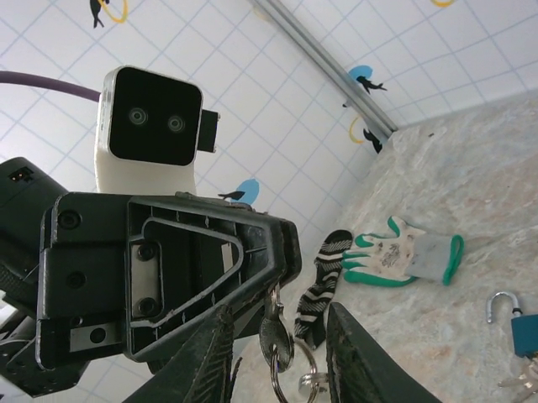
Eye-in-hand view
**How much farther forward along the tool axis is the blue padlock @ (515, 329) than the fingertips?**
15.9 cm

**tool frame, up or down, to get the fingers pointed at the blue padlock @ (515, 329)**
Down

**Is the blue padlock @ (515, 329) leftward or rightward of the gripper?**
Right

